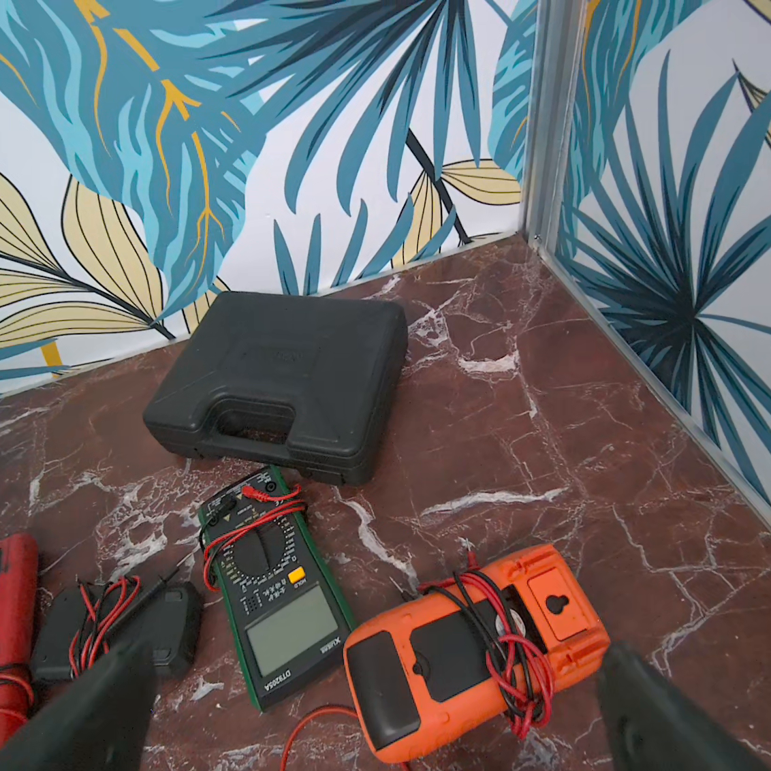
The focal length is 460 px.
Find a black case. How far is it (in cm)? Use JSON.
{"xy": [280, 381], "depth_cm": 44.6}
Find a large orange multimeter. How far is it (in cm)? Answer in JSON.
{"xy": [426, 693], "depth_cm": 28.7}
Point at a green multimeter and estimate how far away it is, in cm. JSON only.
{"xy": [290, 614], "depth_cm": 35.3}
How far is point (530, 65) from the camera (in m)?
0.525
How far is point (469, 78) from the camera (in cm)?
51.9
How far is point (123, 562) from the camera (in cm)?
43.3
